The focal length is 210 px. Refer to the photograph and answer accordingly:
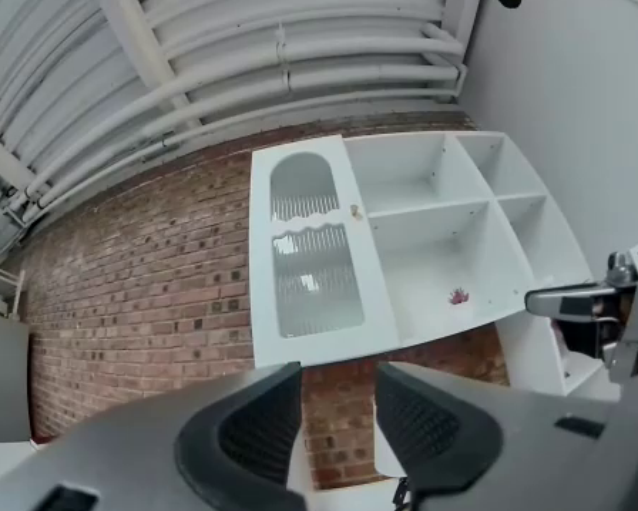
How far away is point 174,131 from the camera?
1.135 meters

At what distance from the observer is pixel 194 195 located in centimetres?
108.9

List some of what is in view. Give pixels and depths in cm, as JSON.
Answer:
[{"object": "red brick wall", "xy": [154, 308], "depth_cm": 85.9}]

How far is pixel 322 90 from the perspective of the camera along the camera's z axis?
1045mm

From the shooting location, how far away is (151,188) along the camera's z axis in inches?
46.87

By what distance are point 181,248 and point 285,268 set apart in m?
0.750

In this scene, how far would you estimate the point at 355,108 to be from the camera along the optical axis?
3.931ft

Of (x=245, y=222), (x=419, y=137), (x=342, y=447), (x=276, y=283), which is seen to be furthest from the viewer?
(x=245, y=222)

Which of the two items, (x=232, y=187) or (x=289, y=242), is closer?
(x=289, y=242)

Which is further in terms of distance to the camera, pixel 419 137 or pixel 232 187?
pixel 232 187

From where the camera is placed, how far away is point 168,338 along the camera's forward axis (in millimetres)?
798

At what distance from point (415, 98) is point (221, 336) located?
5.726 ft

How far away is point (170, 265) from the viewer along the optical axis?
0.935 metres

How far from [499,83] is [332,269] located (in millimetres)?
1464

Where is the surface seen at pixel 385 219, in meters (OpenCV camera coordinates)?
(0.176, -0.096, 0.555)

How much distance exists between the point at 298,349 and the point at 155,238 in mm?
1057

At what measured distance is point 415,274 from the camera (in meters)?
0.703

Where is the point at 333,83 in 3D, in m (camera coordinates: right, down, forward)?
(0.063, -0.917, 0.966)
